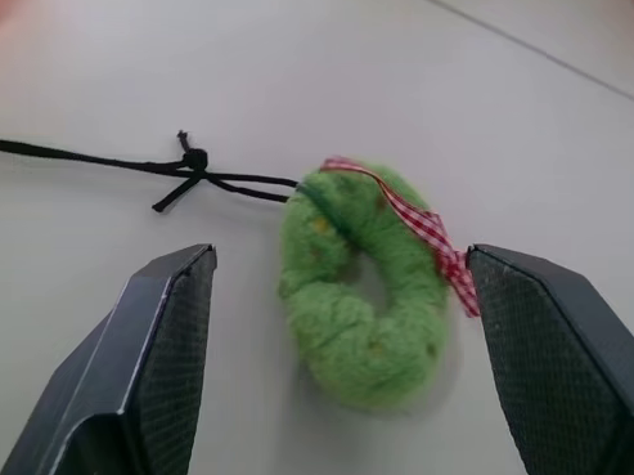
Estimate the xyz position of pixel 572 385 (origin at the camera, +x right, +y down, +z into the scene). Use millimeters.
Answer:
(33, 19, 67)

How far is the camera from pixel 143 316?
6.9 cm

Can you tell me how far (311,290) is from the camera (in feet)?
0.45

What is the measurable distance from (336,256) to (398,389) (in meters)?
0.04

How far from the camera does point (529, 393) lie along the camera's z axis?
7.7 cm

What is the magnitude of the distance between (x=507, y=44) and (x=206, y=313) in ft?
0.79

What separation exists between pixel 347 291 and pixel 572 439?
0.255 feet

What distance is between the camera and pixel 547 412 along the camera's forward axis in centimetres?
7.2

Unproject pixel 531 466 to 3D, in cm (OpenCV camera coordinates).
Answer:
(3.2, 3.4, 7.7)

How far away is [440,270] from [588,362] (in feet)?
0.28

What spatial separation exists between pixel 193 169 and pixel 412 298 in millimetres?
84

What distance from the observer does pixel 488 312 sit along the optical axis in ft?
0.31

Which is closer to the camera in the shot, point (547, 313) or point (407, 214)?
point (547, 313)

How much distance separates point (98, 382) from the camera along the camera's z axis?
6.0 cm

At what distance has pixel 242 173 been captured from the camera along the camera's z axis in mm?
176

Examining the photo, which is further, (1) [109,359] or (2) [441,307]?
(2) [441,307]

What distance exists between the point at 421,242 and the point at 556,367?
81mm

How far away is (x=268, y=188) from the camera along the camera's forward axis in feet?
0.57

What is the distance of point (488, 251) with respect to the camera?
0.317ft

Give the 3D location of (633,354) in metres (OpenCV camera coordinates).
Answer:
(0.039, 0.015, 0.065)

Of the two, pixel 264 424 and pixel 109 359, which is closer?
pixel 109 359
